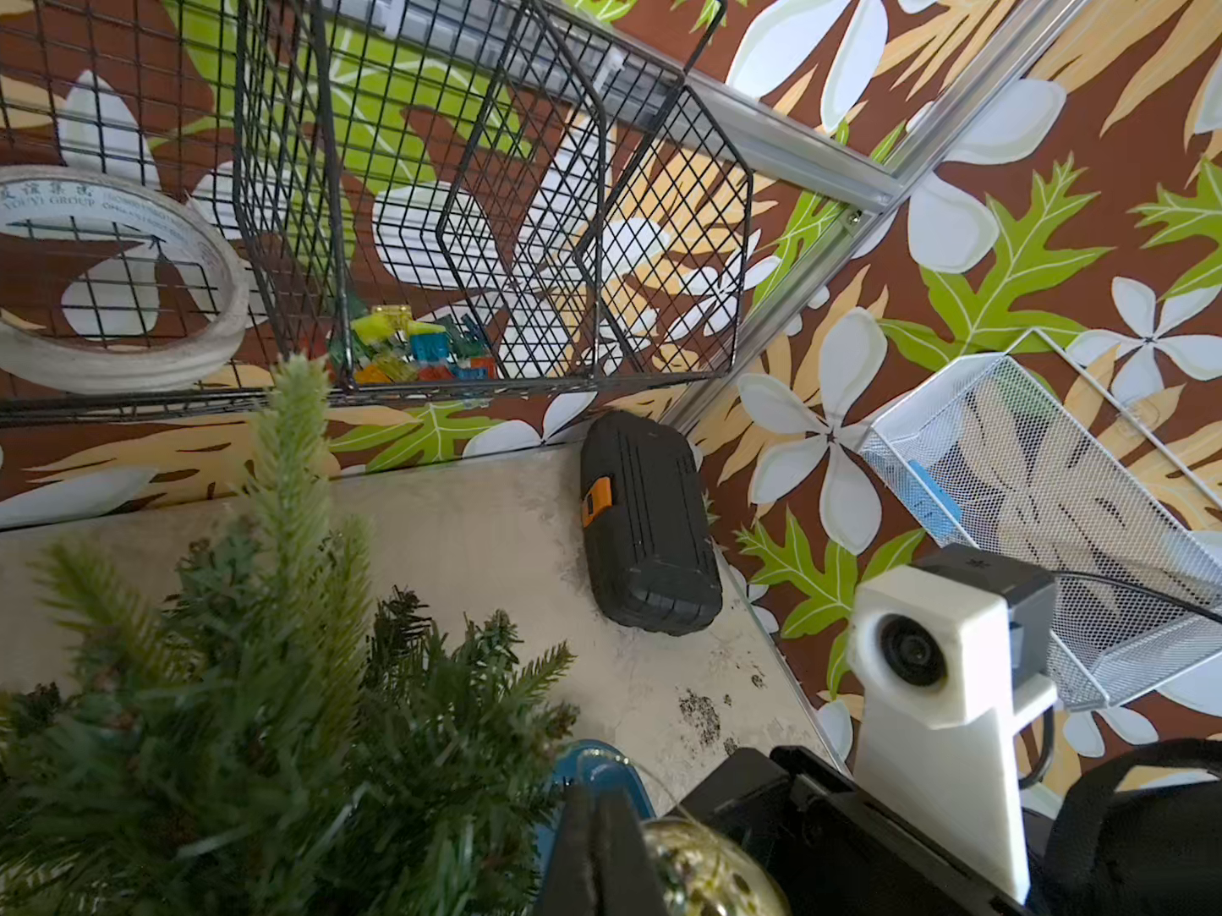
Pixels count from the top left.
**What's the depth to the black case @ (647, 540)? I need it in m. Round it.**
Around 0.60 meters

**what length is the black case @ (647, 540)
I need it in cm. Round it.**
Around 25 centimeters

